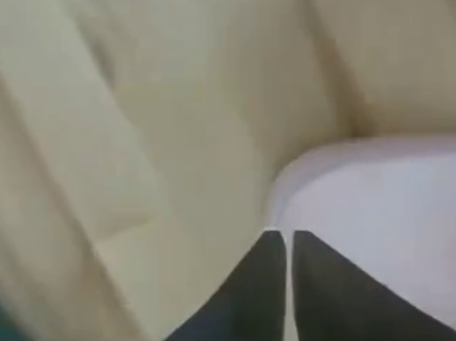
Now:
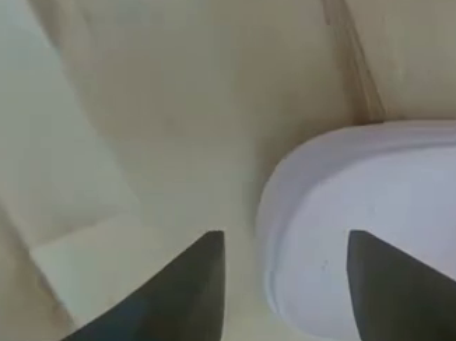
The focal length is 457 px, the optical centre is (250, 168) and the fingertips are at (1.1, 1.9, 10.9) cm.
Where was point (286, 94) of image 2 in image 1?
[287, 117]
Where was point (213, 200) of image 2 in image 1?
[231, 200]
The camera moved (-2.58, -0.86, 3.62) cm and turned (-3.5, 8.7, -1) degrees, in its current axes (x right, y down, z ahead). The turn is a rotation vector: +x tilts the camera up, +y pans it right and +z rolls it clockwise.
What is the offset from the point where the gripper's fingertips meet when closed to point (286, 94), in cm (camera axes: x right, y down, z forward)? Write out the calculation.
In image 1: (287, 117)
Lens distortion: small
Corrected for the turn = (287, 117) rotated by (3.5, -8.7, 1) degrees = (219, 89)
Shift in x = 219 - 286 = -67 px
Pixels from centre = 219 - 250 = -31 px
Depth = (focal length · move right - pixels from centre · move ahead) / shift = (457 · (-2.58) - (-31) · 3.62) / (-67) = (-1179.06 - (-112.22)) / (-67) = -1066.84 / (-67) = 15.9 cm
Right of the camera = (x - centre x) · depth / focal length = (286 - 250) · 15.9 / 457 = 1.3 cm
Down from the camera = (y - centre y) · depth / focal length = (94 - 168) · 15.9 / 457 = -2.6 cm
From the fingertips = (right, down, depth) - fingertips = (1.3, -2.6, 15.9) - (1.1, 1.9, 10.9) = (0.2, -4.5, 5.0) cm
Would closing now pinch that exact spot? no
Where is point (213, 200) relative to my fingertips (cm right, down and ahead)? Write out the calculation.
In image 1: (231, 200)
Lens distortion: small
Corrected for the turn = (231, 200) rotated by (3.5, -8.7, 1) degrees = (160, 171)
Shift in x = 160 - 213 = -53 px
Pixels from centre = 160 - 250 = -90 px
Depth = (focal length · move right - pixels from centre · move ahead) / shift = (457 · (-2.58) - (-90) · 3.62) / (-53) = (-1179.06 - (-325.8)) / (-53) = -853.26 / (-53) = 16.1 cm
Right of the camera = (x - centre x) · depth / focal length = (213 - 250) · 16.1 / 457 = -1.3 cm
Down from the camera = (y - centre y) · depth / focal length = (200 - 168) · 16.1 / 457 = 1.1 cm
From the fingertips = (right, down, depth) - fingertips = (-1.3, 1.1, 16.1) - (1.1, 1.9, 10.9) = (-2.4, -0.8, 5.2) cm
Would closing now pinch that exact spot? no
